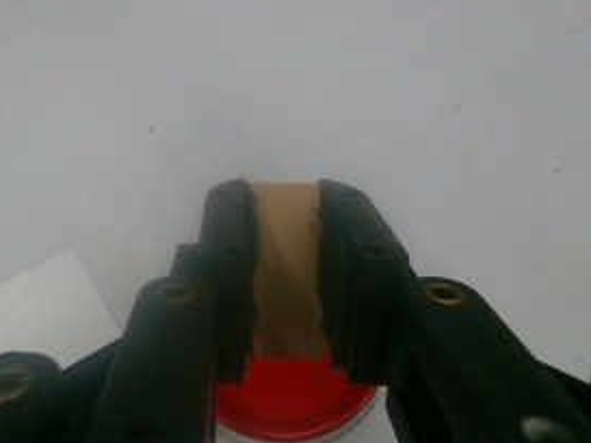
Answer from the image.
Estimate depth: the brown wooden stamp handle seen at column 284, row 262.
9.9cm or so.
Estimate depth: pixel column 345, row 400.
15.5cm or so.
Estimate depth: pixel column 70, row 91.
20.7cm or so.
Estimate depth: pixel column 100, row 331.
16.4cm or so.
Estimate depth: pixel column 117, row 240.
18.0cm or so.
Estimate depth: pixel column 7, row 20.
22.0cm or so.
